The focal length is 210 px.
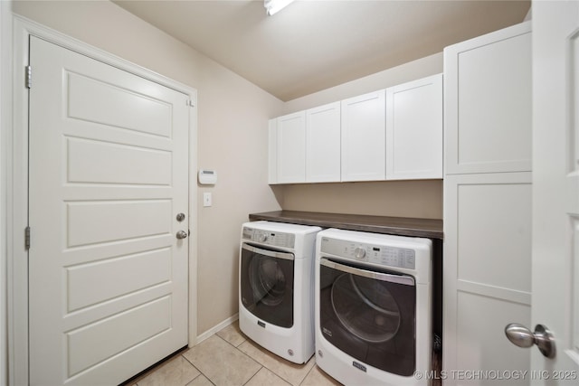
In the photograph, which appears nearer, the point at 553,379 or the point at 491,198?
the point at 553,379

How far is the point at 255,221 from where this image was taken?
6.98 feet

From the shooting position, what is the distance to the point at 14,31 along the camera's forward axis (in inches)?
38.0

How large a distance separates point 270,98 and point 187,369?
2.65 meters

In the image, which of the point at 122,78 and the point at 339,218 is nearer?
the point at 122,78

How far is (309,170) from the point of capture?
6.97ft

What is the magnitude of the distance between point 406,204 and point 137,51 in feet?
7.92

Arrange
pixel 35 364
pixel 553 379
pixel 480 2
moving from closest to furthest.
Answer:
pixel 553 379 < pixel 35 364 < pixel 480 2

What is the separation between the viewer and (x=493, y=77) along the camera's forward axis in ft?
3.75

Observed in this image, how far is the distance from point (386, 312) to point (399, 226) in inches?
21.9

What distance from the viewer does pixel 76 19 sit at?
1143 mm

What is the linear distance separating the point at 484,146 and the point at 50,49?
2.38m

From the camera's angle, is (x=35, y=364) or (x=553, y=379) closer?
(x=553, y=379)

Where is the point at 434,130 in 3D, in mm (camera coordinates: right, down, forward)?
(1040, -447, 1477)

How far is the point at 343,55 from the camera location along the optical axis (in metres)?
1.78

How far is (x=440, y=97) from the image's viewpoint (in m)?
1.45

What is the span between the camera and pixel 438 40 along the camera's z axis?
5.21 ft

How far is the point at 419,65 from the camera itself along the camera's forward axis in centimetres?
183

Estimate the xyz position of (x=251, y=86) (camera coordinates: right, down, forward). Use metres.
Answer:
(-0.40, -1.15, 2.22)

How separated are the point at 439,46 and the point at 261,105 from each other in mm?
1680

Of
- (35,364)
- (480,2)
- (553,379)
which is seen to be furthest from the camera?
(480,2)

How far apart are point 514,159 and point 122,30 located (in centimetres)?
242

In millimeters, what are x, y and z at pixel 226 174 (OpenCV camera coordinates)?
(-596, -180, 1954)
